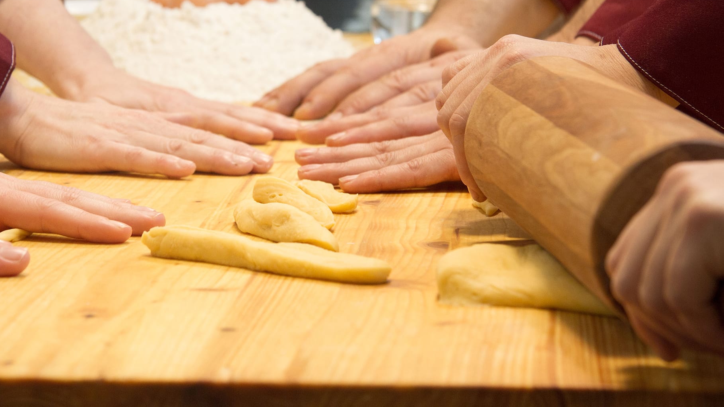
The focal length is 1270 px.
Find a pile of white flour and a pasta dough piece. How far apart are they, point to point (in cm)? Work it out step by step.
Pile of white flour: at (212, 41), depth ≈ 123.4 cm
Pasta dough piece: at (262, 254), depth ≈ 77.7 cm
Offset in the image plane ≈ 16.0 cm
Depth offset = 123.4 - 77.7 = 45.7 cm
Distance = √(offset in the image plane² + depth offset²) = √(16.0² + 45.7²) = 48.4 cm
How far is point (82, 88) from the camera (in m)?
1.089
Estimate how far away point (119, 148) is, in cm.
95.7
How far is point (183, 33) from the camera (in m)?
1.236
